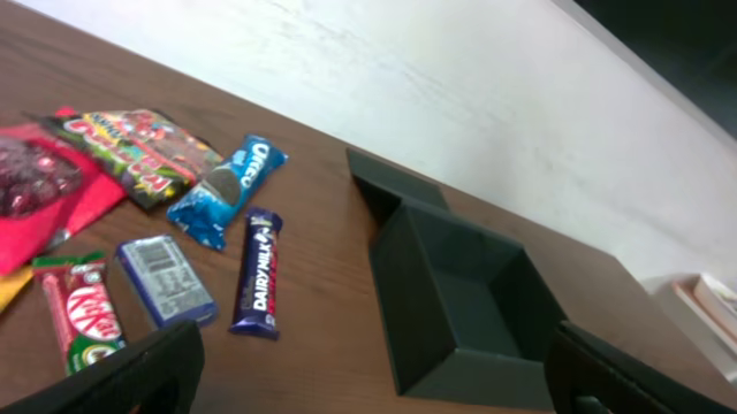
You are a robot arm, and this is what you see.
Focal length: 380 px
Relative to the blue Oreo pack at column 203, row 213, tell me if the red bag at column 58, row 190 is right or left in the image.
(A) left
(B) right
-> A
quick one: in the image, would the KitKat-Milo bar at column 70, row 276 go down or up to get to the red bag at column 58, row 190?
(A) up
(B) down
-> A
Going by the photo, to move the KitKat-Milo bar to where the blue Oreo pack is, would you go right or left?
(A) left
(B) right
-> B
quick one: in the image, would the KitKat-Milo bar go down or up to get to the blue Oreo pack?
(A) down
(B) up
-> B
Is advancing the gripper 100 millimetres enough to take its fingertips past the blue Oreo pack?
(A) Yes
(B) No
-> B
